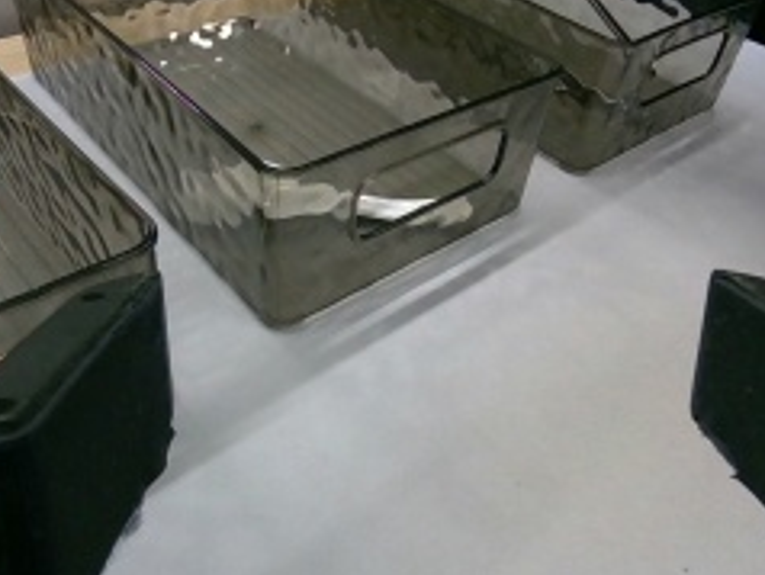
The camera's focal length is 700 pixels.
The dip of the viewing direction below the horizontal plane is 44 degrees.
